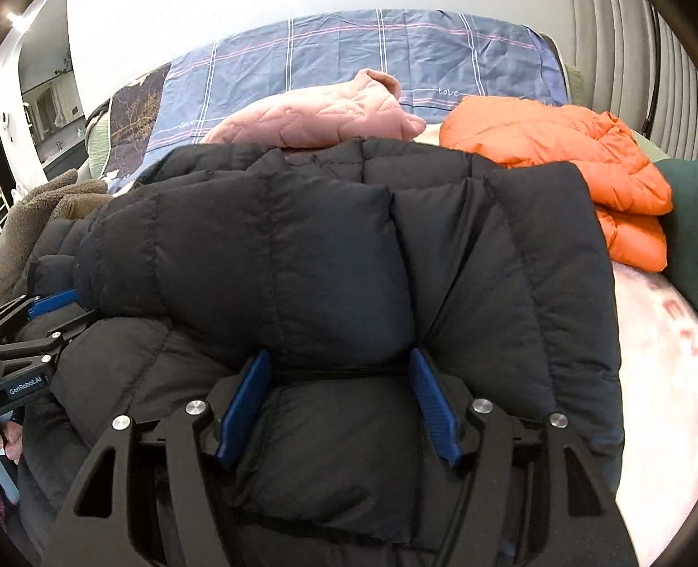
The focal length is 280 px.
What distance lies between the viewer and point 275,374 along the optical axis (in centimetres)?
10.5

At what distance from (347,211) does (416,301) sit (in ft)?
0.150

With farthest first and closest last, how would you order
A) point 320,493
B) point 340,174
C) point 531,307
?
point 340,174, point 531,307, point 320,493

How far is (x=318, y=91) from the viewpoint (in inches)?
9.06

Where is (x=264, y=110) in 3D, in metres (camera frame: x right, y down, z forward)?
(-0.074, -0.152, 0.202)

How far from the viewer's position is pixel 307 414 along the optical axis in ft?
0.291

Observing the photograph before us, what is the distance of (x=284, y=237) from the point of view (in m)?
0.105

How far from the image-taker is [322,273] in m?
0.103

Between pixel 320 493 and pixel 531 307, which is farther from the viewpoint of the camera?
pixel 531 307

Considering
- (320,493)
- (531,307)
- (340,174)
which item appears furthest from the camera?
(340,174)

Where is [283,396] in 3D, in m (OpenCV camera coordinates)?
(-0.025, 0.043, 0.097)

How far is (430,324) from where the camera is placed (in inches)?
4.30

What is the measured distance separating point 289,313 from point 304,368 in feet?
0.074

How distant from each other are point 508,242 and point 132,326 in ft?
0.558

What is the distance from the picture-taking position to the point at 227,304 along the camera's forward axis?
10.3 cm

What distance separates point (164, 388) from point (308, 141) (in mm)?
211

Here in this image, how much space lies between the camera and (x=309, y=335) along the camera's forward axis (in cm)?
10.2

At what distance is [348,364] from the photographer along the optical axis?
0.336 feet

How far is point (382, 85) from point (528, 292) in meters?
0.245

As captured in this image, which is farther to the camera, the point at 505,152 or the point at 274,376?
the point at 505,152

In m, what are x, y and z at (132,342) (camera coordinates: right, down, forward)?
(-0.094, 0.026, 0.093)

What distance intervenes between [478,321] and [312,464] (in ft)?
0.257

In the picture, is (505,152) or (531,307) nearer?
(531,307)
